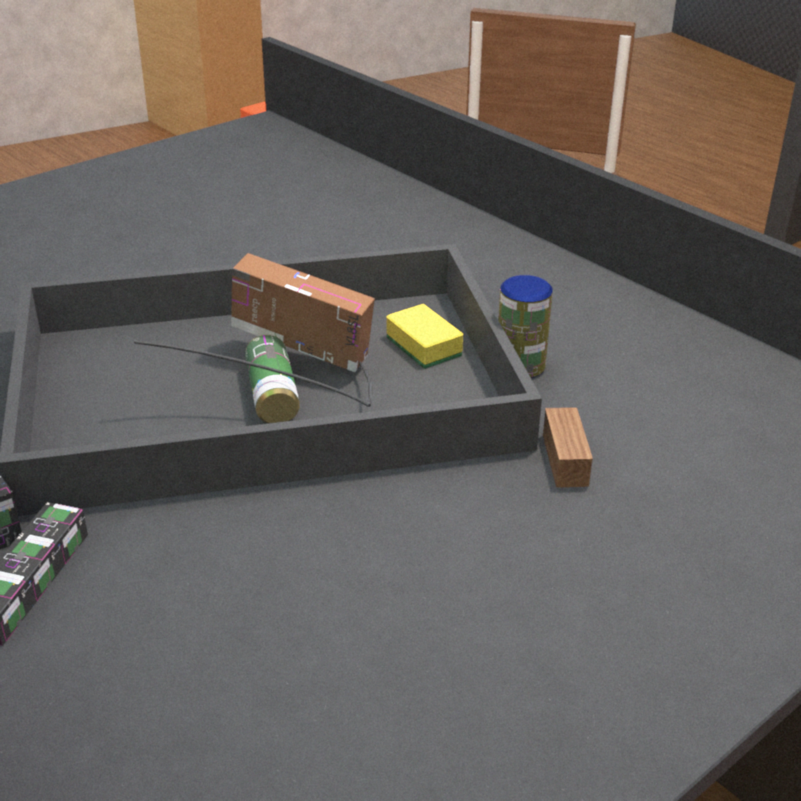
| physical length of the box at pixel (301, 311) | 0.19 m |
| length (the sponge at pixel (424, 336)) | 0.11 m |
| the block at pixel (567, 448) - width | 0.05 m |
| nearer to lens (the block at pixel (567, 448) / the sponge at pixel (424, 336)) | The block |
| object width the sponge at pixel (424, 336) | 0.07 m |
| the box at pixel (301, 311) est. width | 0.10 m |
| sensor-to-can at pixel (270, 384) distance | 1.35 m |
